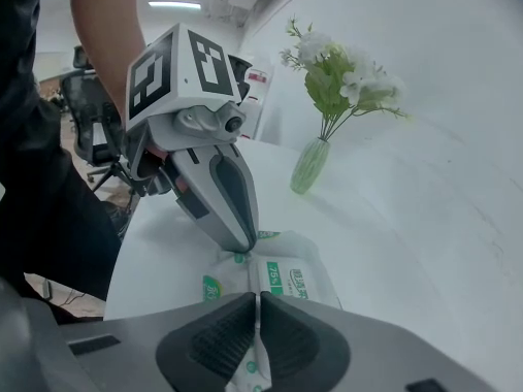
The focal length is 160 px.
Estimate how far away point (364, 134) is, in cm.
48.1
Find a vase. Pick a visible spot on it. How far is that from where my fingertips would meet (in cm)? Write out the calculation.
Where the fingertips would meet: pixel (246, 287), depth ≈ 10.7 cm
Vase: pixel (311, 163), depth ≈ 32.3 cm
Forward = object depth − fingertip depth = 32.3 − 10.7 = 21.6 cm
Right of the fingertips ≈ 12.6 cm
Down from the fingertips ≈ -16.4 cm
Straight-line distance = √(forward² + right² + down²) = √(21.6² + 12.6² + (-16.4)²) = 29.9 cm
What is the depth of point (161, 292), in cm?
14.0
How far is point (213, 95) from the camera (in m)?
0.10
